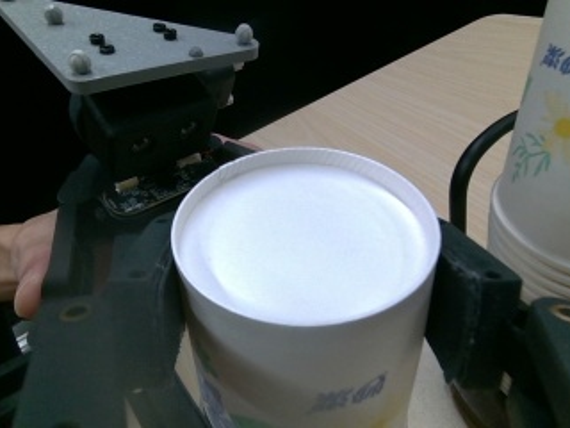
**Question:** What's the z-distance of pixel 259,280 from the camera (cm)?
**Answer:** 7.3 cm

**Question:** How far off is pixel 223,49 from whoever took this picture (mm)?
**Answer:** 135 mm

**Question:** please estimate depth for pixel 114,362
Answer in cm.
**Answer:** 5.3 cm

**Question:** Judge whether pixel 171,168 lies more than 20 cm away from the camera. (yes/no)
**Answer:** no

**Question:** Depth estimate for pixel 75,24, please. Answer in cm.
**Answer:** 13.4 cm

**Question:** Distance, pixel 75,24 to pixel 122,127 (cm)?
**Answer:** 4.5 cm

